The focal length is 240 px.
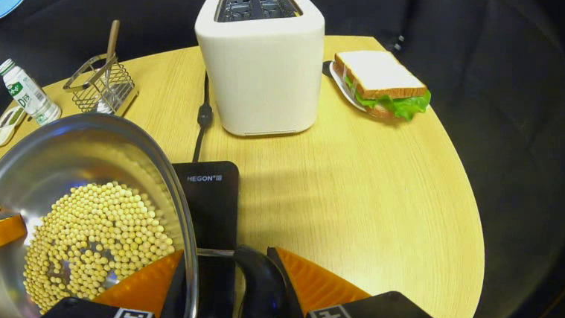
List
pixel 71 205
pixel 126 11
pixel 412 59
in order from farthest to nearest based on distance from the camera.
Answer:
pixel 412 59 → pixel 126 11 → pixel 71 205

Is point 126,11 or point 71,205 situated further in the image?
point 126,11

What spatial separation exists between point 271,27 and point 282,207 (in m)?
0.195

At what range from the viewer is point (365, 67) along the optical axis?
306 millimetres

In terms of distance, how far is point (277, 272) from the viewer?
0.355 ft

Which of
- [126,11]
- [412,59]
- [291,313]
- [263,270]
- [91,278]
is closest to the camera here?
[291,313]

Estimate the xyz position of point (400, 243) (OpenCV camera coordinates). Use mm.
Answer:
(130, 100, 217)

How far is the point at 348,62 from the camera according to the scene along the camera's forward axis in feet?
1.029

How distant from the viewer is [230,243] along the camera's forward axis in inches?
7.12

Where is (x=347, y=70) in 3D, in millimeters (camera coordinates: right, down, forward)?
(99, -140, 313)

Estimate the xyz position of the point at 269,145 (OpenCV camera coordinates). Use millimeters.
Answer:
(-15, -19, 292)

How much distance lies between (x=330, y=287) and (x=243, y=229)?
0.498 feet

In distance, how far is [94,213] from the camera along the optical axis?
0.160 meters

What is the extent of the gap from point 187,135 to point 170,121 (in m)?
0.049

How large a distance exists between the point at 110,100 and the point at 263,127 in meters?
0.266

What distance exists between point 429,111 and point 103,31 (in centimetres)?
80.6

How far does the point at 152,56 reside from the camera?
45.6 centimetres

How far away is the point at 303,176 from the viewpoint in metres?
0.267

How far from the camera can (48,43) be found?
0.367 meters

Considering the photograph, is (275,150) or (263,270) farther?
(275,150)

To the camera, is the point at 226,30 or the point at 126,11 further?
the point at 126,11

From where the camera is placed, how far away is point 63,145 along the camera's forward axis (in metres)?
0.148

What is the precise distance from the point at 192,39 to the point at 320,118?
493mm
